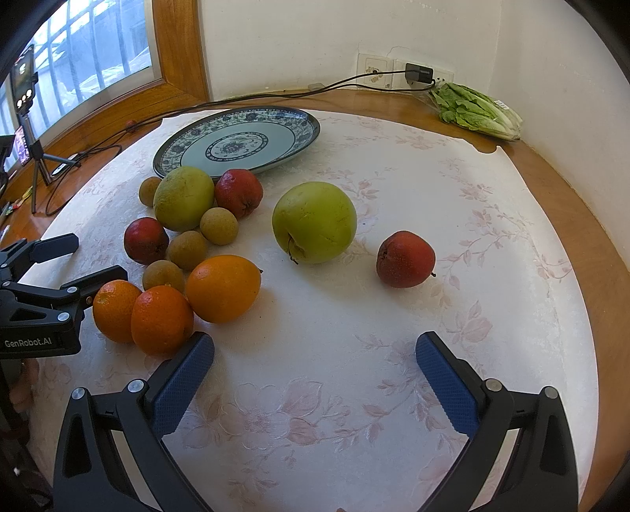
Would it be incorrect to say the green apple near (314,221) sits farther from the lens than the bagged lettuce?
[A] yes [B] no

A

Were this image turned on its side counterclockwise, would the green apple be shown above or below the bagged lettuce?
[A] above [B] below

B

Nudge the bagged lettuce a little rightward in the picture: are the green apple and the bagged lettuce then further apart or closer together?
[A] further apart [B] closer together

A

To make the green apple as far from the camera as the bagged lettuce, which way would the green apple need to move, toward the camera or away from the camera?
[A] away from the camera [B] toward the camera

A

